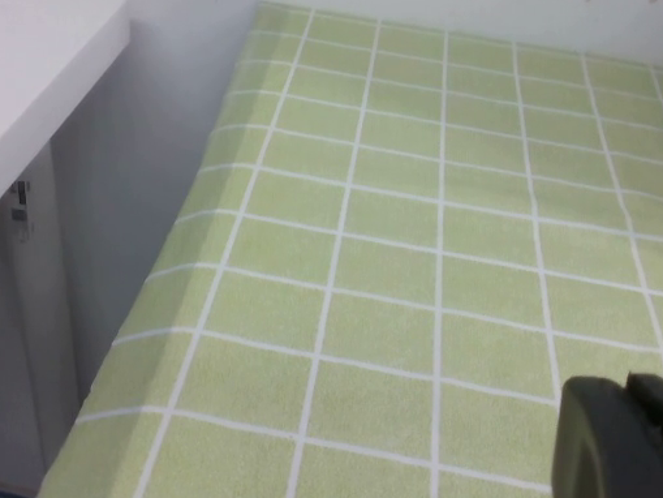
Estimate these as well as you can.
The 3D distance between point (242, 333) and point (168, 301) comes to 3.7 cm.
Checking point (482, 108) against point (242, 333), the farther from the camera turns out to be point (482, 108).
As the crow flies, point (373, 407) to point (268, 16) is 35.6 cm.
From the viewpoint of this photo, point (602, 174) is 46.6 cm away.
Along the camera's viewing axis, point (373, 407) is 30.9 cm out.
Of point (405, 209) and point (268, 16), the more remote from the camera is point (268, 16).
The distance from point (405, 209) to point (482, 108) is 13.2 cm.
